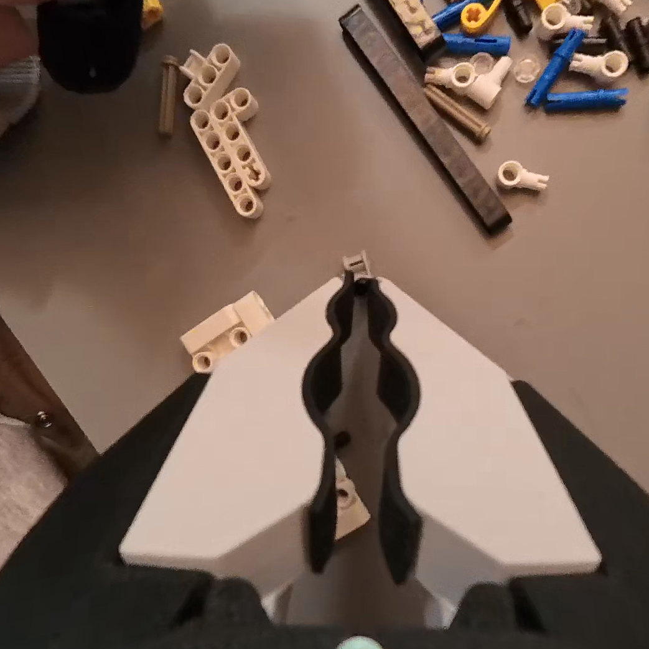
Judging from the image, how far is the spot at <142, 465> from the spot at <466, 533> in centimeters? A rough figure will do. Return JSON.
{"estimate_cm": 5}
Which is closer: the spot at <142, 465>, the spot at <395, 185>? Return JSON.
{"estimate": "spot at <142, 465>"}
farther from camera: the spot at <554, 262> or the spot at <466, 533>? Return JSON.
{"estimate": "spot at <554, 262>"}
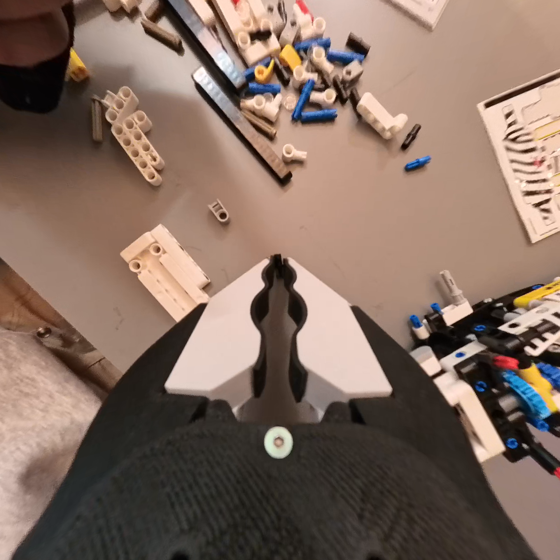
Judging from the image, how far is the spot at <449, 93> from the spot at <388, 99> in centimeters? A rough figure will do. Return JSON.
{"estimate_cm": 4}
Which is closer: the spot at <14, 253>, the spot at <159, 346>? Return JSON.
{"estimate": "spot at <159, 346>"}
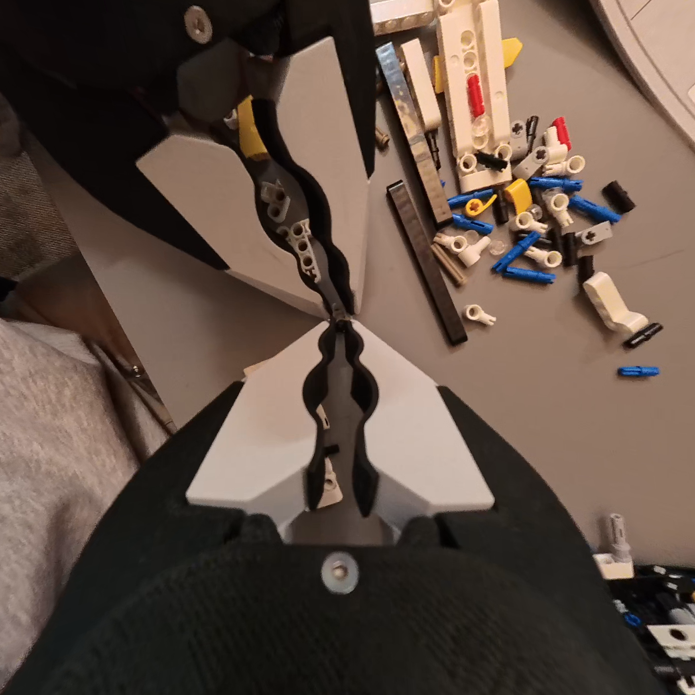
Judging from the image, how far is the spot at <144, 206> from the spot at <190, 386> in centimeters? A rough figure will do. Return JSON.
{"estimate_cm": 12}
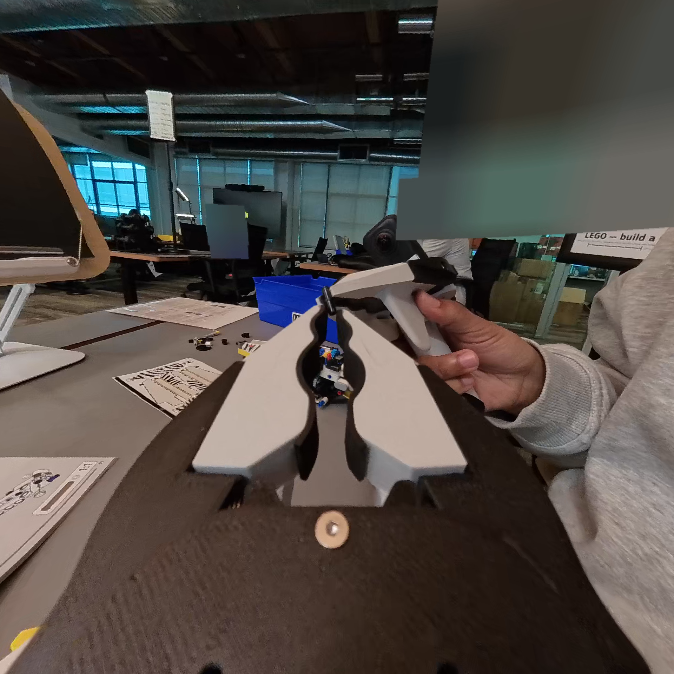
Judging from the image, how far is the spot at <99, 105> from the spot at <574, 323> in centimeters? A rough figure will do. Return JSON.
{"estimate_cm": 812}
